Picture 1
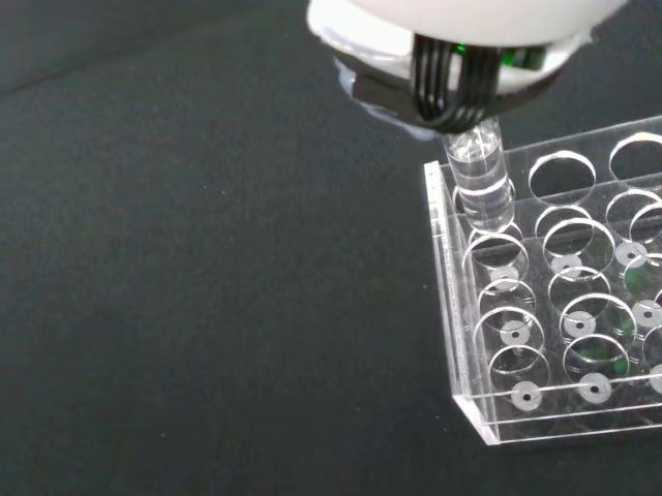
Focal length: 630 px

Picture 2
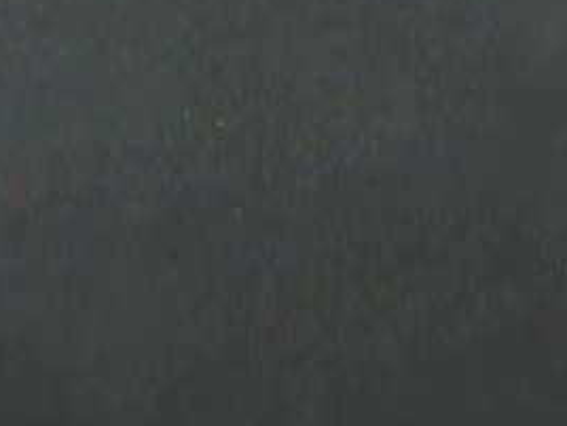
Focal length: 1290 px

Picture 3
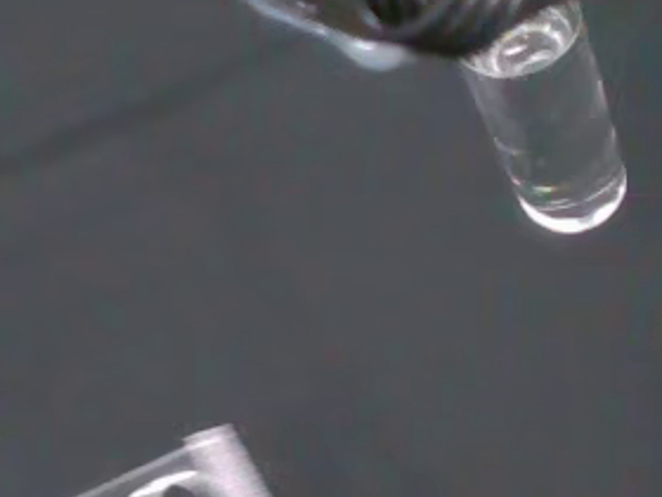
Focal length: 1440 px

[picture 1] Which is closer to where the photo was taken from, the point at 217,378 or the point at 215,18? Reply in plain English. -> Comparing the point at 217,378 with the point at 215,18, the nearer to the camera is the point at 217,378.
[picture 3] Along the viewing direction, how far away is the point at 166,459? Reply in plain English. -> Relative to the camera, the point at 166,459 sits at a depth of 41.9 centimeters.
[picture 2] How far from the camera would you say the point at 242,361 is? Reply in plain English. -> Measured from the camera, the point at 242,361 is 32.8 centimeters away.
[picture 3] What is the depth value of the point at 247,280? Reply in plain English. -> The estimated depth of the point at 247,280 from the camera is 46.4 centimeters.
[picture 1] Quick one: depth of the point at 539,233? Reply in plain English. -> The z-distance from the camera to the point at 539,233 is 26.4 centimeters.
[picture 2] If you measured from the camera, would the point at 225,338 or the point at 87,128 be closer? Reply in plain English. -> Out of the point at 225,338 and the point at 87,128, closest to the camera is the point at 225,338.
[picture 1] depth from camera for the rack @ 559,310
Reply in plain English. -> The rack @ 559,310 lies at roughly 24.8 centimeters from the camera.
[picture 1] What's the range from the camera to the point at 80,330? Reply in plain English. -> The point at 80,330 sits 32.3 centimeters from the camera.
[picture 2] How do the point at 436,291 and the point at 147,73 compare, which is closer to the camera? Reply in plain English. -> Between the point at 436,291 and the point at 147,73, the one closer to the camera is the point at 436,291.
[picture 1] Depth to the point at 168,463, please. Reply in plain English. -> The distance between the camera and the point at 168,463 comes out to 27.5 centimeters.
